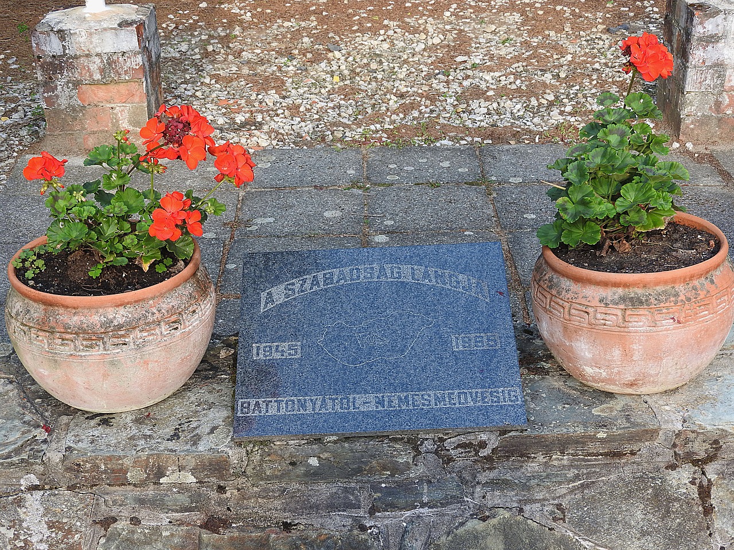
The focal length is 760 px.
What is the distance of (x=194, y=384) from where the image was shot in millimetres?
2545

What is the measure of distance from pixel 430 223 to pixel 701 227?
139 centimetres

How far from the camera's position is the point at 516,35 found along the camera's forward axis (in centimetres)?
603

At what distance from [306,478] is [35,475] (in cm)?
82

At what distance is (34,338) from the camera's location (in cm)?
220

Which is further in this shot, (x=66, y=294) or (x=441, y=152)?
(x=441, y=152)

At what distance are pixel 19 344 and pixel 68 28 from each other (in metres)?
2.48

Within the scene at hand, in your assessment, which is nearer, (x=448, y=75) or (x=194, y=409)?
(x=194, y=409)

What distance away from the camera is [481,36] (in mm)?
6055

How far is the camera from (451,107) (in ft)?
16.2

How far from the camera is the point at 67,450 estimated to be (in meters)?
2.29

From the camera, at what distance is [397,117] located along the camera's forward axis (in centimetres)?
484

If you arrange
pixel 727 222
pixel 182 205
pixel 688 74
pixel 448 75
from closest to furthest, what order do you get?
pixel 182 205 → pixel 727 222 → pixel 688 74 → pixel 448 75

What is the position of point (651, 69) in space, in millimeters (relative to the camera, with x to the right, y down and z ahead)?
(833, -604, 2225)

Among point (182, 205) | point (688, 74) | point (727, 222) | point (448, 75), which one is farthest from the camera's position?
point (448, 75)

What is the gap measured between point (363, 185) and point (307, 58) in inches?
86.2

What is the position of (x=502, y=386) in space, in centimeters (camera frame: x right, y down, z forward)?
(42, 35, 235)

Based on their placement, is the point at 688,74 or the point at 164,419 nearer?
the point at 164,419

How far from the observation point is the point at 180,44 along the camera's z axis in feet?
19.8

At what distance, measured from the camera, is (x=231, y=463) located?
2293mm

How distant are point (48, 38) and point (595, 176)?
10.5ft

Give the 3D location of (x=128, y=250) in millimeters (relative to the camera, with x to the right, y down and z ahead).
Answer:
(-715, -75, 2271)

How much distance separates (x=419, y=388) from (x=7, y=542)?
1.32 metres
